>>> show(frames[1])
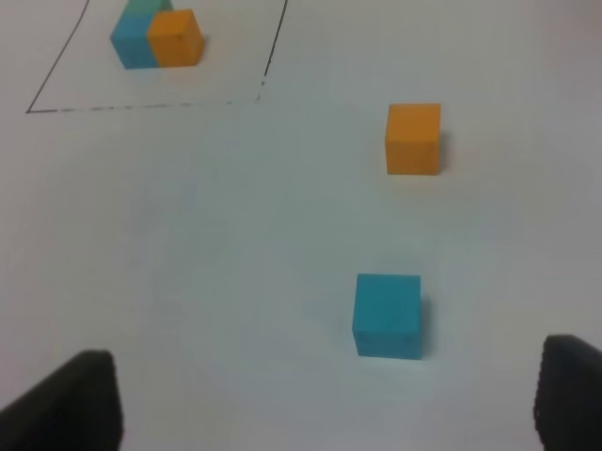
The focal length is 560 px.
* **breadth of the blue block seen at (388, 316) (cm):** 4.2
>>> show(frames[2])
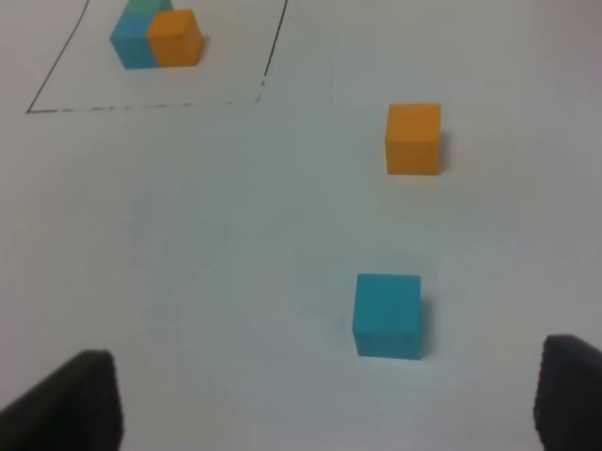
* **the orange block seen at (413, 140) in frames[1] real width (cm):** 4.0
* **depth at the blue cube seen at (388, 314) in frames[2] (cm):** 35.3
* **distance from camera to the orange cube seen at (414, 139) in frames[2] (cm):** 43.3
